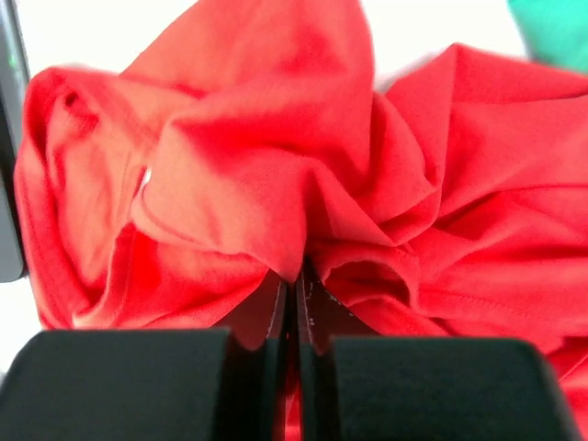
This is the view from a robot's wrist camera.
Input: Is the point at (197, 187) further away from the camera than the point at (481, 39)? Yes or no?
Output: No
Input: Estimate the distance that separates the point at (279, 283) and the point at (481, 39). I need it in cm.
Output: 13.1 cm
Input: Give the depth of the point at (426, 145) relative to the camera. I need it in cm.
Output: 13.6 cm
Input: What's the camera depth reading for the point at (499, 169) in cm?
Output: 13.5 cm
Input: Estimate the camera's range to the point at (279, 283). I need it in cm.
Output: 11.2 cm
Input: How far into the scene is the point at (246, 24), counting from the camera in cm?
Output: 14.1 cm
